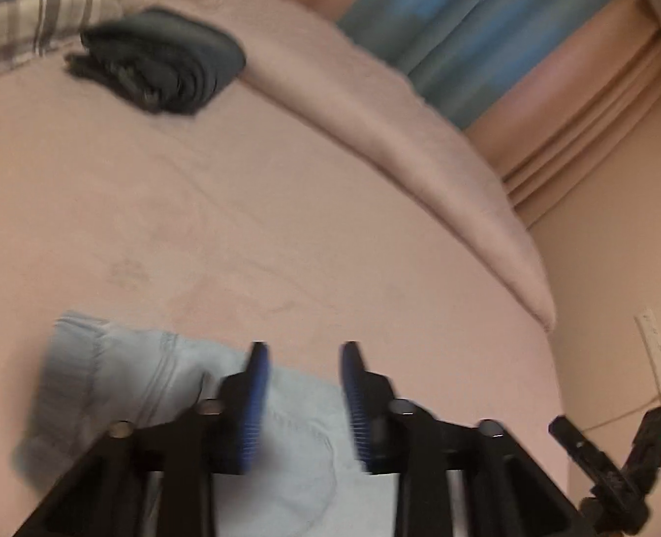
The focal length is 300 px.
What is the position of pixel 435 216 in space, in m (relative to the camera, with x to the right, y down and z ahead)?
(0.228, -0.112, 0.628)

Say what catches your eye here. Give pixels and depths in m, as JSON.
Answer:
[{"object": "pink bed sheet", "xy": [257, 209], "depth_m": 0.305}]

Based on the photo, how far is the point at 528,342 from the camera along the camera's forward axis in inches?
26.70

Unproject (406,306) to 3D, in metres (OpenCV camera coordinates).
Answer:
(0.098, 0.048, 0.383)

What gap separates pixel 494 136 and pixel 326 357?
1.363 meters

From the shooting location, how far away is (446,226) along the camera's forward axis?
64.3cm

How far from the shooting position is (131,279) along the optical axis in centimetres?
18.3

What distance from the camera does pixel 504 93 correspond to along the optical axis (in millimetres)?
1018

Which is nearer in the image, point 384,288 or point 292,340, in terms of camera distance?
point 292,340

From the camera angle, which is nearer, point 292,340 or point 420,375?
point 292,340

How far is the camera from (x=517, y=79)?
96.2 cm

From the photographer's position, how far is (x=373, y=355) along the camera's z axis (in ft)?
0.977

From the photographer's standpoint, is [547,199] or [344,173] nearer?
[344,173]

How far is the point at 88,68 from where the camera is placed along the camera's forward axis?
22.9cm

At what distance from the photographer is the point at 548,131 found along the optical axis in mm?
1076

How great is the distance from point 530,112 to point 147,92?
4.803ft

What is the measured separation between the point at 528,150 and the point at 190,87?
147.0 centimetres

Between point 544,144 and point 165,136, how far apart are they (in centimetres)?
156.3
